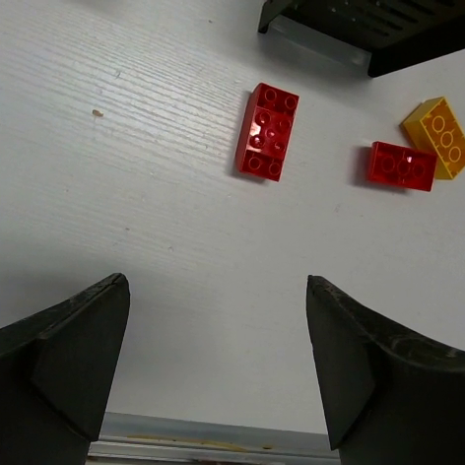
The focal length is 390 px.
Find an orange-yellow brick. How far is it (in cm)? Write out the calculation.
Position in the image: (432, 128)
Edge pixels: (420, 105), (458, 172)
Span in the image = sqrt((458 - 420)^2 + (172 - 105)^2) = 77 px
Physical span ≈ 6.8 cm
Depth = focal length * physical span / span in the image = 390 * 6.8 / 77 = 34.4 cm
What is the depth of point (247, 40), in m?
0.28
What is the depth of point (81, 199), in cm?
26.0
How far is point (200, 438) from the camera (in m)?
0.34
